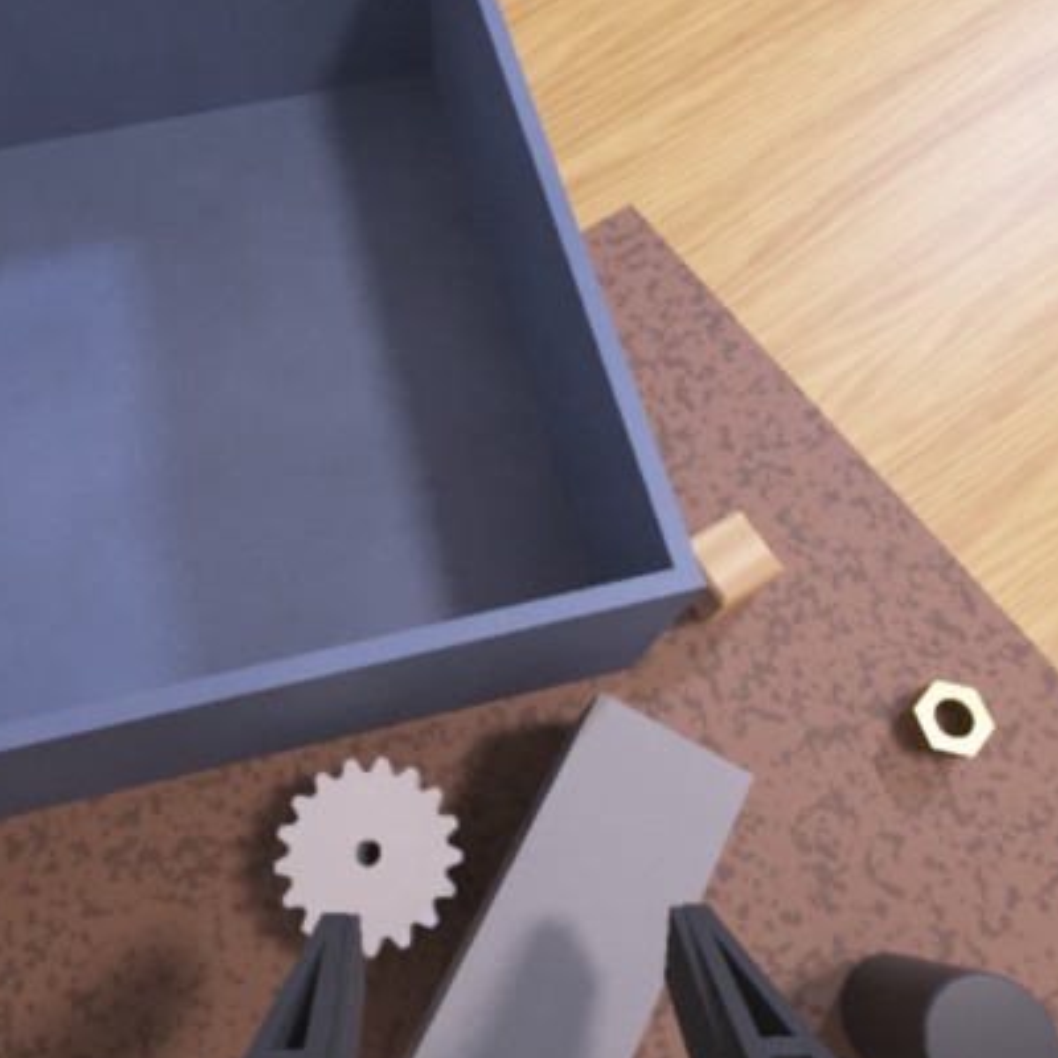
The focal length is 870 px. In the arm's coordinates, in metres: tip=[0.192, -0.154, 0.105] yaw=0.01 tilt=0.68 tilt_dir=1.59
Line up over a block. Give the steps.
Block: pixel (569, 945)
Spot straight below the gripper: (505, 932)
Gap right in the image ≈ 0.012 m
Gap up in the image ≈ -0.002 m
Image right, in the arm's axes = (cos(yaw), sin(yaw)) = (cos(0.01), sin(0.01)) = (1.000, 0.010)
Image up, in the arm's axes = (-sin(yaw), cos(yaw)) = (-0.010, 1.000)
Move = gap right × image right + gap up × image up = 0.012 × (1.000, 0.010) + (-0.002) × (-0.010, 1.000) = (0.012, -0.002) m
Goal = tip + move = (0.192, -0.154) + (0.012, -0.002) = (0.204, -0.156) m
Length of the move = √(0.012² + (-0.002)²) = 0.012 m
Already lined up (within 0.02 m)? 0.012 < 0.02, so yes
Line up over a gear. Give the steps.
Gear: pixel (339, 839)
Spot straight below the gripper: (505, 932)
Gap right in the image ≈ -0.034 m
Gap up in the image ≈ 0.017 m
Image right, in the arm's axes = (cos(yaw), sin(yaw)) = (cos(0.01), sin(0.01)) = (1.000, 0.010)
Image up, in the arm's axes = (-sin(yaw), cos(yaw)) = (-0.010, 1.000)
Move = gap right × image right + gap up × image up = -0.034 × (1.000, 0.010) + 0.017 × (-0.010, 1.000) = (-0.034, 0.017) m
Goal = tip + move = (0.192, -0.154) + (-0.034, 0.017) = (0.158, -0.137) m
Length of the move = √((-0.034)² + 0.017²) = 0.038 m
Already lined up (within 0.02 m)? 0.038 ≥ 0.02, so no
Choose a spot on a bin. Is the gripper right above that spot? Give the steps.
Bin: pixel (85, 371)
Spot straight below the gripper: (505, 932)
Gap right in the image ≈ -0.114 m
Gap up in the image ≈ 0.147 m
Image right, in the arm's axes = (cos(yaw), sin(yaw)) = (cos(0.01), sin(0.01)) = (1.000, 0.010)
Image up, in the arm's axes = (-sin(yaw), cos(yaw)) = (-0.010, 1.000)
Move = gap right × image right + gap up × image up = -0.114 × (1.000, 0.010) + 0.147 × (-0.010, 1.000) = (-0.115, 0.146) m
Goal = tip + move = (0.192, -0.154) + (-0.115, 0.146) = (0.077, -0.008) m
Length of the move = √((-0.115)² + 0.146²) = 0.186 m
Lined up (within 0.02 m)? 0.186 ≥ 0.02, so no
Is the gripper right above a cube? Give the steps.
Cube: pixel (731, 564)
Spot straight below the gripper: (505, 932)
Gap right in the image ≈ 0.060 m
Gap up in the image ≈ 0.079 m
Image right, in the arm's axes = (cos(yaw), sin(yaw)) = (cos(0.01), sin(0.01)) = (1.000, 0.010)
Image up, in the arm's axes = (-sin(yaw), cos(yaw)) = (-0.010, 1.000)
Move = gap right × image right + gap up × image up = 0.060 × (1.000, 0.010) + 0.079 × (-0.010, 1.000) = (0.059, 0.080) m
Goal = tip + move = (0.192, -0.154) + (0.059, 0.080) = (0.251, -0.074) m
Length of the move = √(0.059² + 0.080²) = 0.099 m
Lined up (within 0.02 m)? 0.099 ≥ 0.02, so no
